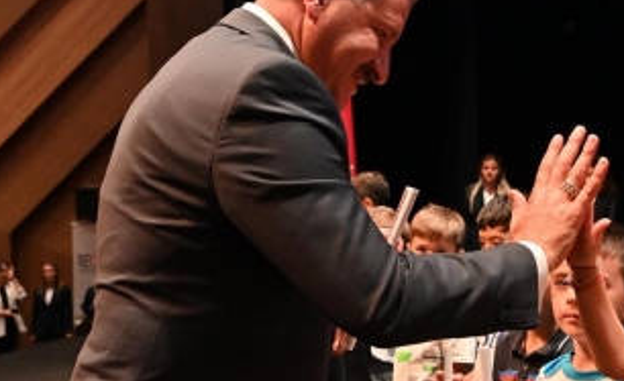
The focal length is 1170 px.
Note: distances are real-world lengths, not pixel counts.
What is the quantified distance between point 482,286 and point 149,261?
374 millimetres

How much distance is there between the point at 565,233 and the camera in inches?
53.7

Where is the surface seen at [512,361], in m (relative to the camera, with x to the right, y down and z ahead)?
(0.45, 0.39, 2.61)

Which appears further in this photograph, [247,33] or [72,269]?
[72,269]

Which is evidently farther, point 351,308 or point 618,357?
point 618,357

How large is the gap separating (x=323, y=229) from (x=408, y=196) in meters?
0.45

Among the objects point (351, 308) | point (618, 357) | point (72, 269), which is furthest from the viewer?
point (72, 269)

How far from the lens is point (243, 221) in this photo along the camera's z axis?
1.25m

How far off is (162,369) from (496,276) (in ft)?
1.27

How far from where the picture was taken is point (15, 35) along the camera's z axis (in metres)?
12.0

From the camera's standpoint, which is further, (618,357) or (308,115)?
(618,357)

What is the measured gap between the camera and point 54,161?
12.0m

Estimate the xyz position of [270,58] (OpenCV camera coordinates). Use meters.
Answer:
(-0.05, -0.14, 1.28)

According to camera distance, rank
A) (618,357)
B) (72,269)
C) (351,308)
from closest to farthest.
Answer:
(351,308) → (618,357) → (72,269)

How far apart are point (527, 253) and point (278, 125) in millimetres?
320

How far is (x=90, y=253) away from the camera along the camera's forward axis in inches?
441

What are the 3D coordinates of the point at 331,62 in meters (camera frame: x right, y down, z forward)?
(0.02, -0.16, 1.46)

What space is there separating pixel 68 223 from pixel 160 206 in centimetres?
1111

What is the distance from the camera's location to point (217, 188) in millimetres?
1263

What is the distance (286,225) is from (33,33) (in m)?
11.2

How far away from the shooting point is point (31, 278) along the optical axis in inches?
476

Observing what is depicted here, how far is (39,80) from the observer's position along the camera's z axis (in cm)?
1188

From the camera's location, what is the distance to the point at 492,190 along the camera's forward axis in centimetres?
674
